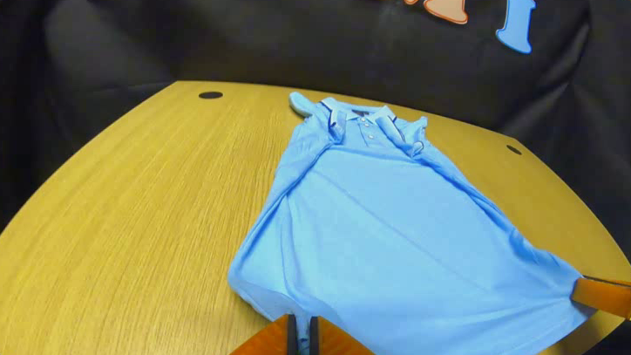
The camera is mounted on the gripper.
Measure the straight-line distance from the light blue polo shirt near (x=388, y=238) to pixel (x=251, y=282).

about 13.8 centimeters

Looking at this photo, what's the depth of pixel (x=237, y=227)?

about 24.2 centimeters

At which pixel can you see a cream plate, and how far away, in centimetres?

I can't answer that: there isn't a cream plate in the photo.

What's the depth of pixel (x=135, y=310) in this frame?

about 14.7 centimeters

